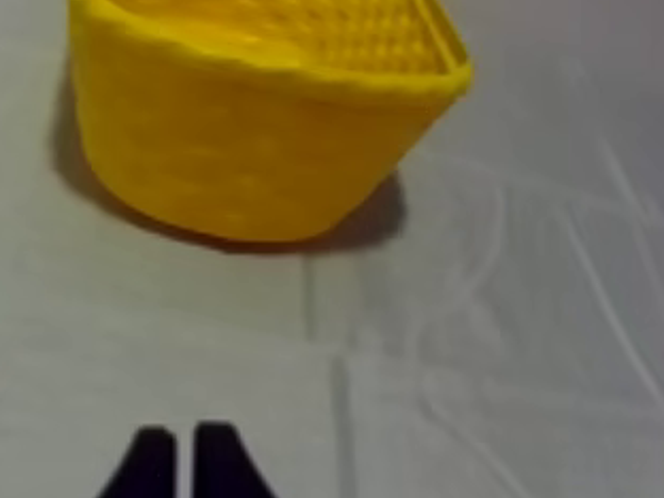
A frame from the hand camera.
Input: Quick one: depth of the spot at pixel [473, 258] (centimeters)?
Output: approximately 43.4cm
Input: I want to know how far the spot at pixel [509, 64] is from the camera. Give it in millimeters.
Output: approximately 623mm
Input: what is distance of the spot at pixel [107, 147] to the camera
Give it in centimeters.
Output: approximately 34.2cm
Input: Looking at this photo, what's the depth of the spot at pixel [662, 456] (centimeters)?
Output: approximately 38.1cm
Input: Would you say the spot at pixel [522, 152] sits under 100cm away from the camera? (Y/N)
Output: Y
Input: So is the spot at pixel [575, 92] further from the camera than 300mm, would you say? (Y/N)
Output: Y
